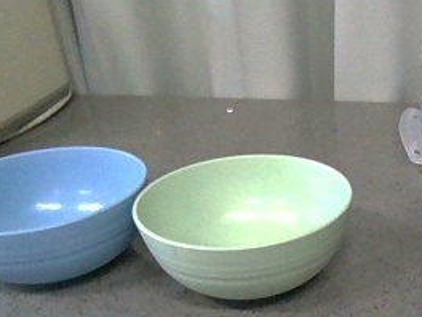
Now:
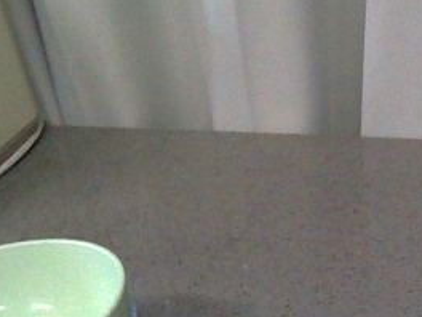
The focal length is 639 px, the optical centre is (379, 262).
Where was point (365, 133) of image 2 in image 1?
[337, 98]
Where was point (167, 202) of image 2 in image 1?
[172, 142]
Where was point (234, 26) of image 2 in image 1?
[229, 7]
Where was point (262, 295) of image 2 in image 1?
hidden
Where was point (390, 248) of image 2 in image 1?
[347, 167]
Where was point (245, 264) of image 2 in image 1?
hidden
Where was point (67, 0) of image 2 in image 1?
out of view
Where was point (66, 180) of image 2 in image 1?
[90, 129]
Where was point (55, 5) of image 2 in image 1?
out of view
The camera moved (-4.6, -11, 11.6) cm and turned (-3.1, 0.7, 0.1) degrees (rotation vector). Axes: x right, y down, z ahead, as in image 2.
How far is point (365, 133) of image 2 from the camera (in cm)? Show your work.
Same point in image 1: (337, 98)
Lens distortion: small
Without the rotation = (337, 98) rotated by (3.1, -0.7, -0.1) degrees = (328, 61)
Shift in y = 61 − 133 = -72 px
Pixels from centre = 61 − 262 = -201 px
Depth = (focal length × move down − pixels from centre × move ahead) / shift = (639 × (-11) − (-201) × 11.6) / (-72) = (-7029 − (-2331.6)) / (-72) = -4697.4 / (-72) = 65.2 cm
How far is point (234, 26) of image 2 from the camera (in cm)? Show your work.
Same point in image 1: (229, 7)
Lens distortion: small
Without the rotation = (229, 7) rotated by (3.1, -0.7, -0.1) degrees = (217, -35)
Shift in y = -35 − 26 = -61 px
Pixels from centre = -35 − 262 = -297 px
Depth = (focal length × move down − pixels from centre × move ahead) / shift = (639 × (-11) − (-297) × 11.6) / (-61) = (-7029 − (-3445.2)) / (-61) = -3583.8 / (-61) = 58.8 cm
